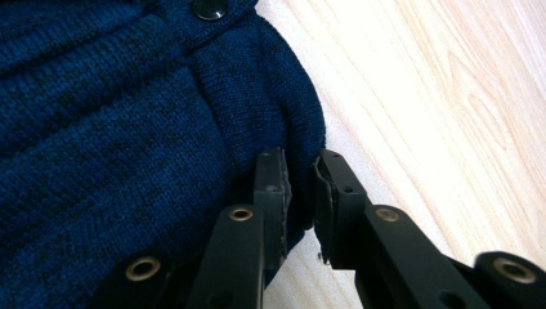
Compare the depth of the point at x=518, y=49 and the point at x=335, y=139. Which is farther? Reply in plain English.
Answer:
The point at x=518, y=49 is farther.
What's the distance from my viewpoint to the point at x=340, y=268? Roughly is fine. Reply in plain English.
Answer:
I'd estimate 8 cm.
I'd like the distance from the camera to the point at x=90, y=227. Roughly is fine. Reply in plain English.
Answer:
8 cm.
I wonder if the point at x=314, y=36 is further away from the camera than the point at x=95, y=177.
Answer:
Yes
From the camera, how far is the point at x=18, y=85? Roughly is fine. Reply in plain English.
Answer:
The point at x=18, y=85 sits about 7 cm away.
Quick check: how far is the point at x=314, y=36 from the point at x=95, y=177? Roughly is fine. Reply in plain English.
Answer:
I'd say 11 cm.
